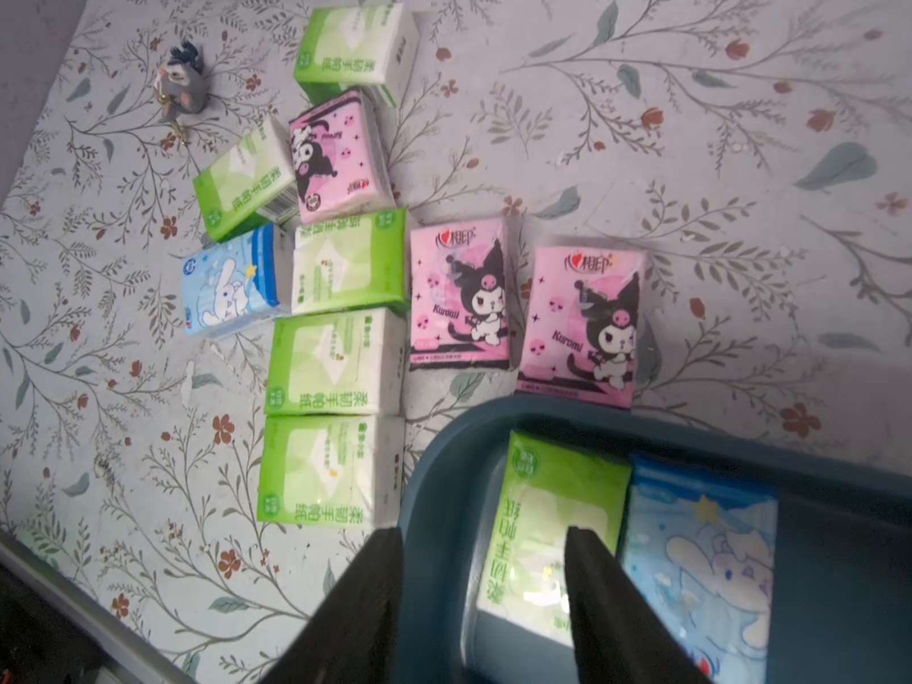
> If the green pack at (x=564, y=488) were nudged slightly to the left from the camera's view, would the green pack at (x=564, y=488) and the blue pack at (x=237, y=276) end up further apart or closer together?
Closer together
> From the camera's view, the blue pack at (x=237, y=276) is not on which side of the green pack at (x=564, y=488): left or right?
Right
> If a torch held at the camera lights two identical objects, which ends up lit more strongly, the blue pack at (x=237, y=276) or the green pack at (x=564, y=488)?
The green pack
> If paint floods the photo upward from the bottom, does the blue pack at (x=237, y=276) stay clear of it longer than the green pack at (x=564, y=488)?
Yes
